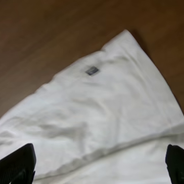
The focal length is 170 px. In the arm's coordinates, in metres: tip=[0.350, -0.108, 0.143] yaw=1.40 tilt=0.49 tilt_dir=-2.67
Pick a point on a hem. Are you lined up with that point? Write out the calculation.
Hem: pixel (159, 85)
Going straight down, the gripper lands at: (137, 111)
Gap right in the picture ≈ 0.030 m
Gap up in the picture ≈ 0.039 m
Picture right, in the arm's axes = (cos(yaw), sin(yaw)) = (cos(1.40), sin(1.40)) = (0.170, 0.985)
Picture up, in the arm's axes = (-sin(yaw), cos(yaw)) = (-0.985, 0.170)
Move = gap right × picture right + gap up × picture up = 0.030 × (0.170, 0.985) + 0.039 × (-0.985, 0.170) = (-0.033, 0.036) m
Goal = tip + move = (0.350, -0.108) + (-0.033, 0.036) = (0.317, -0.072) m
Length of the move = √((-0.033)² + 0.036²) = 0.049 m
Lined up (within 0.02 m)? 0.049 ≥ 0.02, so no
